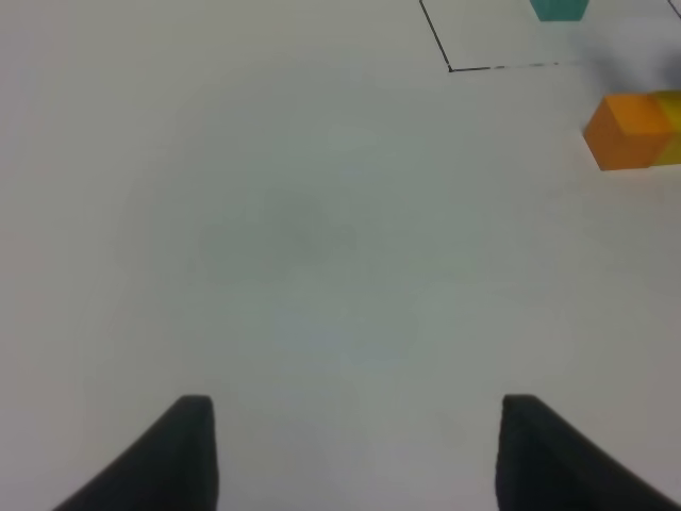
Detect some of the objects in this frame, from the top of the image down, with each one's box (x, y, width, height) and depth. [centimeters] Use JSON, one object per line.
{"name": "yellow block", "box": [652, 90, 29, 76], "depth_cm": 46.4}
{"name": "orange block", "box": [584, 95, 91, 75], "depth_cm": 45.2}

